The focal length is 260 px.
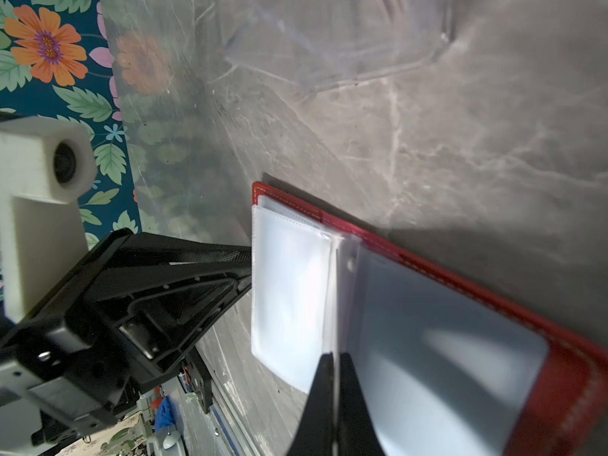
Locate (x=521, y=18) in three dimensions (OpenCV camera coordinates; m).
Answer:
(0.051, -0.047, 0.054)

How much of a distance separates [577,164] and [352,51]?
3.00 inches

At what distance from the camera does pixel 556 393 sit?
0.062m

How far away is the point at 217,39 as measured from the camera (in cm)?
16.8

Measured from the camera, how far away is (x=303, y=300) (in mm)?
138

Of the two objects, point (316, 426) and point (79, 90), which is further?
point (79, 90)

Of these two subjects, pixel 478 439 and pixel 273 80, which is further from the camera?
pixel 273 80

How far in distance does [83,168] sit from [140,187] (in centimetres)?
38.8

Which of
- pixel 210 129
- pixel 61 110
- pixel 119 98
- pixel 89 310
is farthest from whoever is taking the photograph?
pixel 61 110

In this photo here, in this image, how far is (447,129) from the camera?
0.072 m

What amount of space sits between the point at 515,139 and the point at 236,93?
153 millimetres

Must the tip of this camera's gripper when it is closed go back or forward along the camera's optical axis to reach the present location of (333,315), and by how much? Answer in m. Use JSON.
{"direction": "forward", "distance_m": 0.024}

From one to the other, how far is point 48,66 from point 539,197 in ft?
2.286

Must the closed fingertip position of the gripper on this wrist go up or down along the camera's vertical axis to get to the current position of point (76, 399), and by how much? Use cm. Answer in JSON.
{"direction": "down", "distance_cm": 2.8}

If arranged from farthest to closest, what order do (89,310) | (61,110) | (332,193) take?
(61,110)
(89,310)
(332,193)

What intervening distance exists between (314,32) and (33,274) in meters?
0.169

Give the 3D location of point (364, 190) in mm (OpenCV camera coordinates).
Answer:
(25, -14, 100)

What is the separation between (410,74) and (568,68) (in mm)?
39

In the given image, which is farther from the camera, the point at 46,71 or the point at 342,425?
the point at 46,71

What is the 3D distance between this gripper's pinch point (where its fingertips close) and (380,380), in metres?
0.027

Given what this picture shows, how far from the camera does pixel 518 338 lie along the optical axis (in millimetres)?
67

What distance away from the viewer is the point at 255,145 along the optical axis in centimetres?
15.9

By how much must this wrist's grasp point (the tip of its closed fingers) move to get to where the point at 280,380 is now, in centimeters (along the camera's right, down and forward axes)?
(-2.6, 6.1, 10.6)

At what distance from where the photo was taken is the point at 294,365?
0.513 ft

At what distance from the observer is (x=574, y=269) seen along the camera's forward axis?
0.182 ft

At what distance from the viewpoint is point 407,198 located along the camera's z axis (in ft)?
0.284

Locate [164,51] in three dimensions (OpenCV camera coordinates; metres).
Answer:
(-0.128, -0.154, 0.251)
